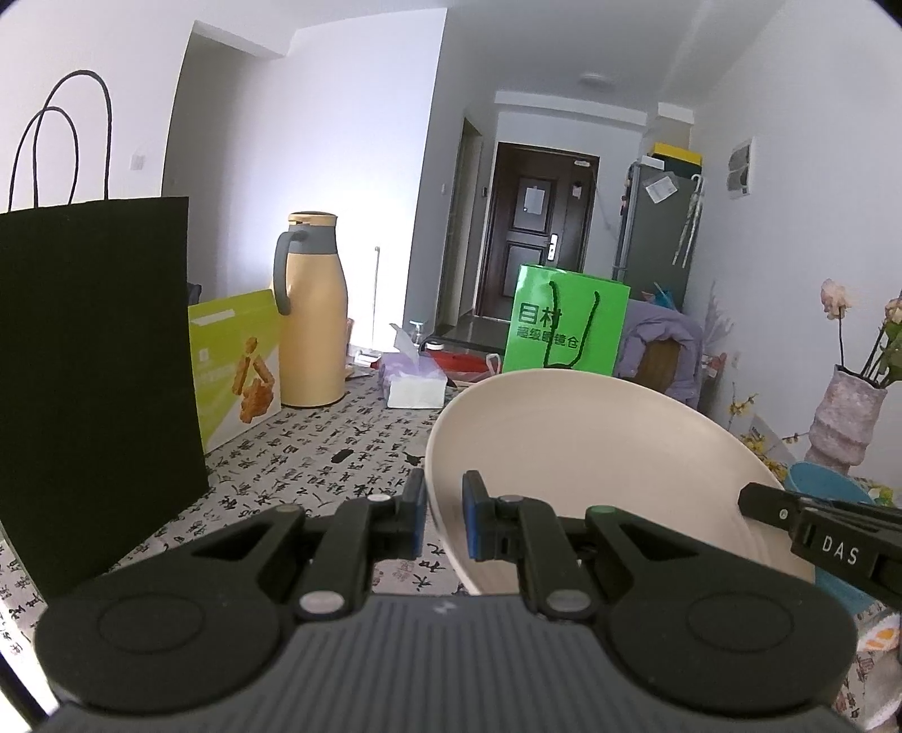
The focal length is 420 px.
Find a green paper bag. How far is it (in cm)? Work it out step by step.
Pixel: (568, 316)
Edge pixels: (512, 316), (620, 336)
Size in pixels = √((620 − 512)² + (336 − 316)²) = 110 px
Physical size ≈ 18.0 cm
Depth = focal length × physical size ÷ size in pixels = 420 × 18.0 ÷ 110 = 68.7 cm
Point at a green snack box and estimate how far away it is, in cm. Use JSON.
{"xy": [233, 334], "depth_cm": 54.3}
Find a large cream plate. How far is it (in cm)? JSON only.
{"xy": [574, 441], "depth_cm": 23.0}
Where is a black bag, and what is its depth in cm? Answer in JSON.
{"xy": [101, 454], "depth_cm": 29.0}
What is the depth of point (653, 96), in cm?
318.5
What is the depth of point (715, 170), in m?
2.380
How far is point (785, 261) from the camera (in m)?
1.395
